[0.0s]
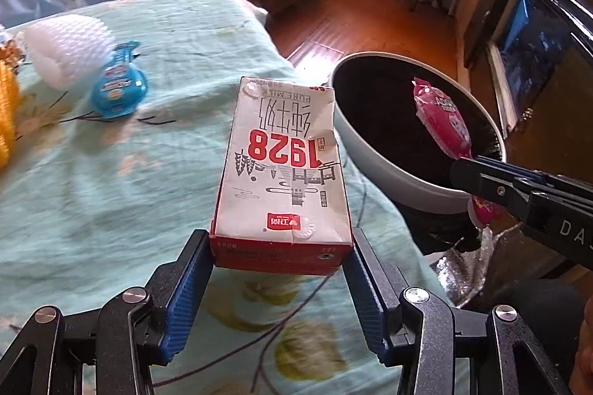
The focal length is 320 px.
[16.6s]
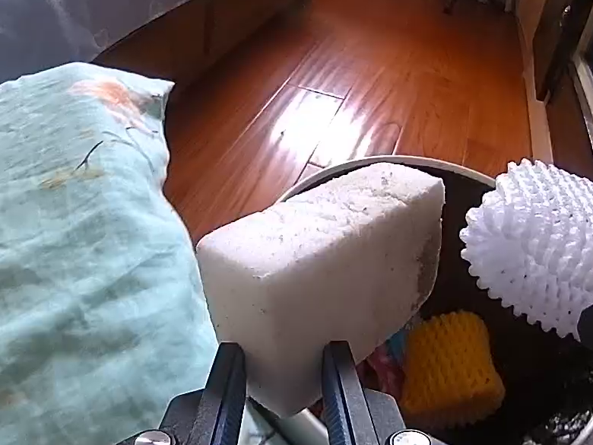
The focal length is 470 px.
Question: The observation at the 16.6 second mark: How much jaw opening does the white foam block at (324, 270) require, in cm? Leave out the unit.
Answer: 4.8

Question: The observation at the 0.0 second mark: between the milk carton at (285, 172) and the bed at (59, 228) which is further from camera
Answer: bed

